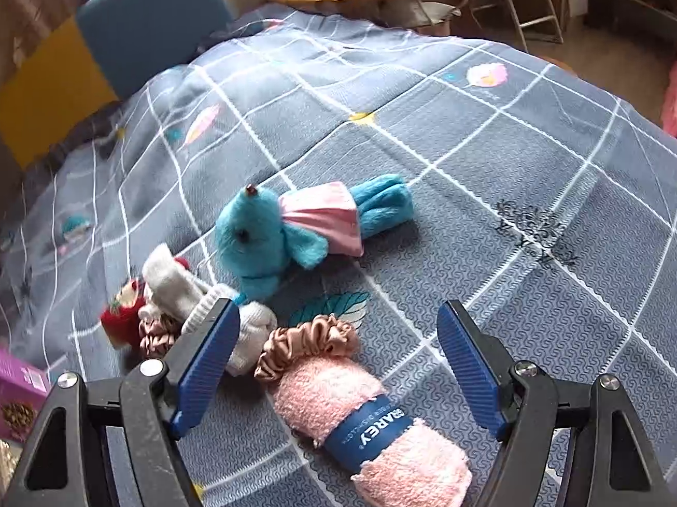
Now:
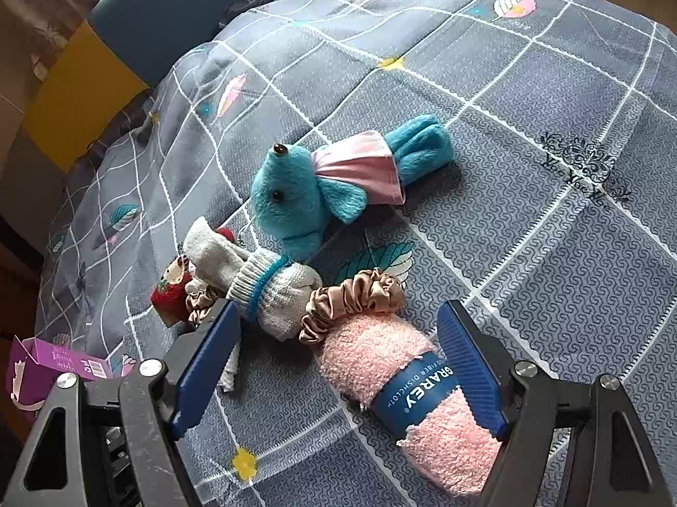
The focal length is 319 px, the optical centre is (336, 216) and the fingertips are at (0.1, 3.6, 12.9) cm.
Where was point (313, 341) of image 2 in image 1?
[269, 379]
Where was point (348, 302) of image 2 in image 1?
[306, 344]
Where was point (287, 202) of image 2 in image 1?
[251, 242]
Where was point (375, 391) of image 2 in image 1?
[330, 429]
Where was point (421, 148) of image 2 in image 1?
[383, 205]
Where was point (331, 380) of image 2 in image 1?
[285, 417]
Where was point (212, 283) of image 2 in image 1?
[167, 312]
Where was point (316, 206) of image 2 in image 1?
[279, 249]
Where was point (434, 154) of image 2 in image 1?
[395, 212]
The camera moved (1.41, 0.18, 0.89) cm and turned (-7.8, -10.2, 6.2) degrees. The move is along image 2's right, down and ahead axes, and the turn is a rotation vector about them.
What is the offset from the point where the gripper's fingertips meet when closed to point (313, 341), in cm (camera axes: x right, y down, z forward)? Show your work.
In image 1: (269, 379)
Lens distortion: too large to triangulate
Depth by eye: about 17.0 cm
Right of the camera: about -1.3 cm
Down from the camera: about 7.1 cm
Offset = (right, down, depth) - fingertips = (-1.3, 7.1, 17.0) - (0.1, 3.6, 12.9) = (-1.4, 3.5, 4.1) cm
Between the fingers? no
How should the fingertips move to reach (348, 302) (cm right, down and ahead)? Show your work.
In image 1: (306, 344)
Lens distortion: small
With the camera's turn undone = (306, 344) rotated by (7.8, 10.2, -6.2) degrees = (374, 296)
Disparity in x = 374 - 348 = 26 px
Pixels from centre = 374 - 336 = 38 px
Depth = (focal length * move right - pixels from centre * move ahead) / disparity = (319 * 1.41 - 38 * 0.89) / 26 = (449.79 - 33.82) / 26 = 415.97 / 26 = 16.0 cm
Right of the camera = (x - centre x) * depth / focal length = (348 - 336) * 16.0 / 319 = 0.6 cm
Down from the camera = (y - centre y) * depth / focal length = (302 - 216) * 16.0 / 319 = 4.3 cm
Offset = (right, down, depth) - fingertips = (0.6, 4.3, 16.0) - (0.1, 3.6, 12.9) = (0.5, 0.7, 3.1) cm
Between the fingers? no
